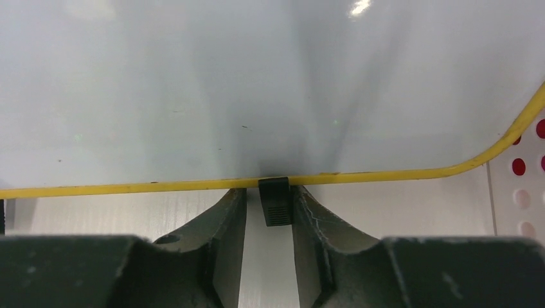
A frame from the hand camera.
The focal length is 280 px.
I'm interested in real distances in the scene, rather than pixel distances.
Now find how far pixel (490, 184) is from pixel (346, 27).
115 millimetres
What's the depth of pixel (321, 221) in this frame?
90 millimetres
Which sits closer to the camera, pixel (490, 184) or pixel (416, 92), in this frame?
Pixel (416, 92)
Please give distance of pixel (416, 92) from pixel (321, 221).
77 millimetres
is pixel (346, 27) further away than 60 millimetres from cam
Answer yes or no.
Yes
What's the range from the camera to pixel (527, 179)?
122 millimetres
